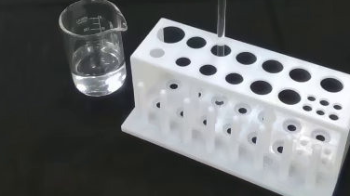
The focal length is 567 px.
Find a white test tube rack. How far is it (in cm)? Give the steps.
Location: (243, 108)
Opposite edges: (133, 79), (347, 146)
Apparent size = √((347 - 133)² + (146 - 79)²) = 224 px
True size ≈ 22.9 cm
Distance = focal length · true size / apparent size = 567 · 22.9 / 224 = 58.0 cm
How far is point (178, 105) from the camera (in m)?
0.607
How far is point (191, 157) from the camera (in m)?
0.601
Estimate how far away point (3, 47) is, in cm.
74.3
